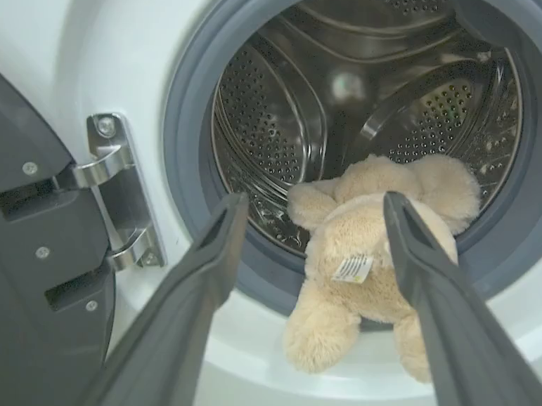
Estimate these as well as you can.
Which object, the plush toy at 358,269 or the surface at 249,360, has more distance to the camera? Answer: The surface at 249,360
If I'm looking through this camera, how far away is the surface at 22,266? Answer: About 24.1 cm
Depth order question: does the surface at 396,181 come after the surface at 379,296 going away from the camera? Write 1 for yes and 0 for no. Answer: 1
Measure how far the plush toy at 358,269 and the surface at 15,313 are from each other. Answer: About 23.8 cm
Give me the range from the camera to the surface at 114,8. Answer: About 23.2 cm
I'd like the distance from the camera to the surface at 480,16. Answer: About 22.6 cm
Give me the depth of the surface at 15,313. Answer: About 24.7 cm
